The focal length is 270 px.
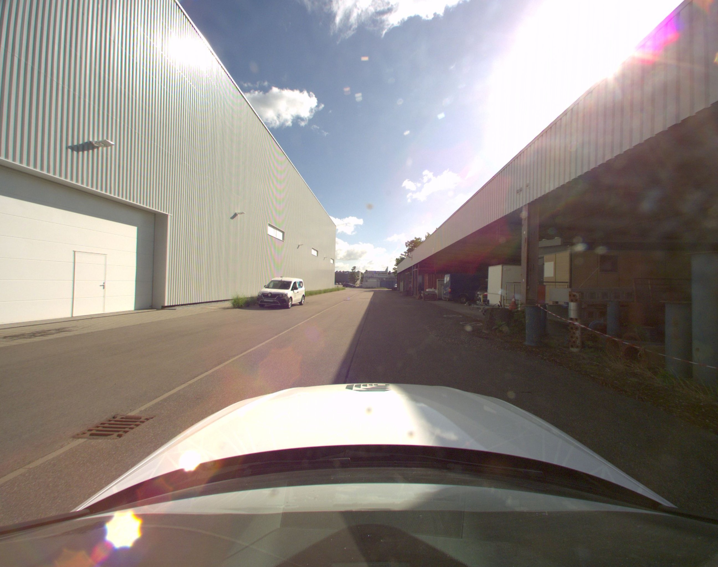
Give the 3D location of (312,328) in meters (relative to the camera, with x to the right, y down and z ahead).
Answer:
(-1.81, 1.61, 9.47)

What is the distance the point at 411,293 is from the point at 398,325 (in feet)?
81.4

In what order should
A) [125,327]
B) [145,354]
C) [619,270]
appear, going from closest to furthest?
[145,354] < [125,327] < [619,270]

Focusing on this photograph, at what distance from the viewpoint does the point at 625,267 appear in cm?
889

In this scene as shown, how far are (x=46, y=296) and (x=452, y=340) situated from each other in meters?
12.6

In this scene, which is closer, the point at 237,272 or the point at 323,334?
the point at 323,334

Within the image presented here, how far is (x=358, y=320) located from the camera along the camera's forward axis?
11.3 m

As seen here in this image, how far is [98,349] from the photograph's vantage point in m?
5.79

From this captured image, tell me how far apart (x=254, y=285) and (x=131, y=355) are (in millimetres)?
16610

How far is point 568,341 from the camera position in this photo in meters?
6.12

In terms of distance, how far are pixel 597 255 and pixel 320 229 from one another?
40238mm

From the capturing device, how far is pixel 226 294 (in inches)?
693

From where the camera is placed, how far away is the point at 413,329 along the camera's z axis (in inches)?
347

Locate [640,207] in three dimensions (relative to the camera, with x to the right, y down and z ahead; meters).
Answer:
(12.19, -3.25, 11.86)

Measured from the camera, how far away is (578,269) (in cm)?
898

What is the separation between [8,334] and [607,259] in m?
17.5

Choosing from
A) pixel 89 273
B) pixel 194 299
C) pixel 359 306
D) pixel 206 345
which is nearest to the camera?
pixel 206 345

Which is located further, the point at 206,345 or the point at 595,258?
the point at 595,258

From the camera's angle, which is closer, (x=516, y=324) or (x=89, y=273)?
(x=516, y=324)

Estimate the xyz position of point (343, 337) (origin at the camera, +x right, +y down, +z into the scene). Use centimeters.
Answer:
(-59, 157, 770)

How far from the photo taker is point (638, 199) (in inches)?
434

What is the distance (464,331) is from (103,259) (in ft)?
44.1

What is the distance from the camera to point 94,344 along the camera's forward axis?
6.13 m
